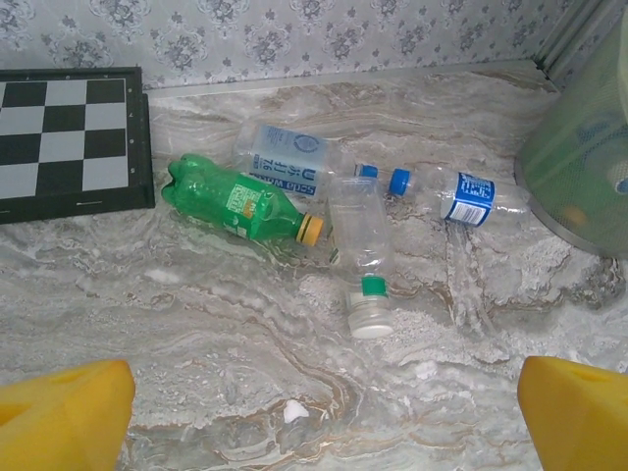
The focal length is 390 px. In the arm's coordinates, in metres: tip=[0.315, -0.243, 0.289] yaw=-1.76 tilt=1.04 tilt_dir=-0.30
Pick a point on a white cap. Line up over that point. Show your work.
White cap: at (371, 325)
Spot straight below the gripper: (263, 456)
Offset right in the image ≈ 0.085 m
Offset up in the image ≈ 0.101 m
Image right, in the arm's axes = (cos(yaw), sin(yaw)) = (cos(-1.76), sin(-1.76)) = (-0.188, -0.982)
Image up, in the arm's axes = (-sin(yaw), cos(yaw)) = (0.982, -0.188)
Move = offset right · image right + offset up · image up = 0.085 · (-0.188, -0.982) + 0.101 · (0.982, -0.188) = (0.083, -0.102) m
New position = tip + move = (0.315, -0.243) + (0.083, -0.102) = (0.398, -0.345) m
Distance to move = √(0.083² + (-0.102)²) = 0.132 m
Lined up before the move (within 0.02 m)? 0.132 ≥ 0.02, so no
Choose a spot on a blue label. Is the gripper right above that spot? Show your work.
Blue label: at (471, 196)
Spot straight below the gripper: (263, 456)
Offset right in the image ≈ 0.205 m
Offset up in the image ≈ 0.251 m
Image right, in the arm's axes = (cos(yaw), sin(yaw)) = (cos(-1.76), sin(-1.76)) = (-0.188, -0.982)
Image up, in the arm's axes = (-sin(yaw), cos(yaw)) = (0.982, -0.188)
Move = offset right · image right + offset up · image up = 0.205 · (-0.188, -0.982) + 0.251 · (0.982, -0.188) = (0.208, -0.248) m
New position = tip + move = (0.315, -0.243) + (0.208, -0.248) = (0.523, -0.491) m
Distance to move = √(0.208² + (-0.248)²) = 0.324 m
Lined up (within 0.02 m)? 0.324 ≥ 0.02, so no
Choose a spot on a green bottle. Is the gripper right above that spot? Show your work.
Green bottle: at (231, 199)
Spot straight below the gripper: (263, 456)
Offset right in the image ≈ -0.051 m
Offset up in the image ≈ 0.210 m
Image right, in the arm's axes = (cos(yaw), sin(yaw)) = (cos(-1.76), sin(-1.76)) = (-0.188, -0.982)
Image up, in the arm's axes = (-sin(yaw), cos(yaw)) = (0.982, -0.188)
Move = offset right · image right + offset up · image up = -0.051 · (-0.188, -0.982) + 0.210 · (0.982, -0.188) = (0.216, 0.011) m
New position = tip + move = (0.315, -0.243) + (0.216, 0.011) = (0.531, -0.232) m
Distance to move = √(0.216² + 0.011²) = 0.216 m
Lined up (within 0.02 m)? 0.216 ≥ 0.02, so no
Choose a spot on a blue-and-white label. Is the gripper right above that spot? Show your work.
Blue-and-white label: at (289, 162)
Spot straight below the gripper: (263, 456)
Offset right in the image ≈ 0.002 m
Offset up in the image ≈ 0.269 m
Image right, in the arm's axes = (cos(yaw), sin(yaw)) = (cos(-1.76), sin(-1.76)) = (-0.188, -0.982)
Image up, in the arm's axes = (-sin(yaw), cos(yaw)) = (0.982, -0.188)
Move = offset right · image right + offset up · image up = 0.002 · (-0.188, -0.982) + 0.269 · (0.982, -0.188) = (0.264, -0.053) m
New position = tip + move = (0.315, -0.243) + (0.264, -0.053) = (0.579, -0.296) m
Distance to move = √(0.264² + (-0.053)²) = 0.269 m
Lined up (within 0.02 m)? 0.269 ≥ 0.02, so no
